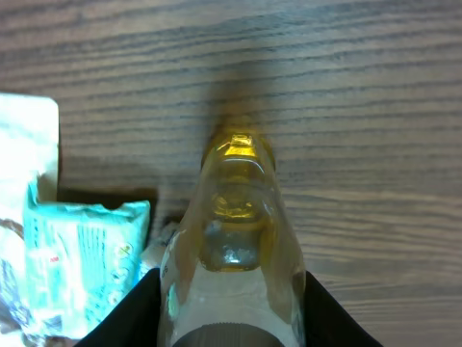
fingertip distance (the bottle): 2 centimeters
